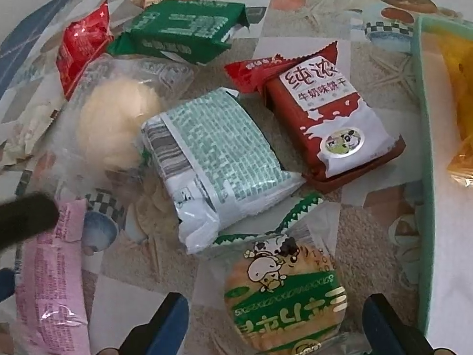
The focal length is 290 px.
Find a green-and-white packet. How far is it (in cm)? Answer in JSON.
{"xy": [215, 158], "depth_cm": 12.4}
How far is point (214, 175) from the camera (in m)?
0.122
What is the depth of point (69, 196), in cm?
17.4
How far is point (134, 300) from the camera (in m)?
0.146
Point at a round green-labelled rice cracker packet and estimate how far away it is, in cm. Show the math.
Location: (284, 306)
Edge pixels: (228, 313), (340, 281)
Size in the image = √((340 - 228)² + (313 - 281)²) = 116 px
Physical size ≈ 4.6 cm
Depth = focal length · physical size / size in the image = 290 · 4.6 / 116 = 11.5 cm
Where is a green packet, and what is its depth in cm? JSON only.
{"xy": [182, 29], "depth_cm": 13.6}
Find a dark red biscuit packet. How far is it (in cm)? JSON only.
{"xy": [329, 119], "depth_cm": 12.9}
